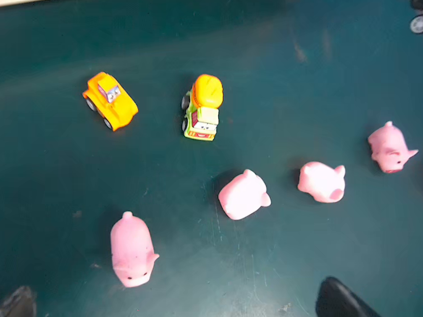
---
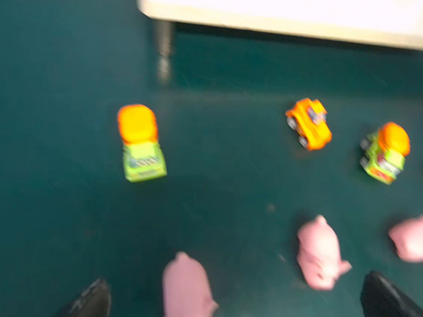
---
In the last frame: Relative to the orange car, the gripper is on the left.
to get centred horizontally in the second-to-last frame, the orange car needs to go right.
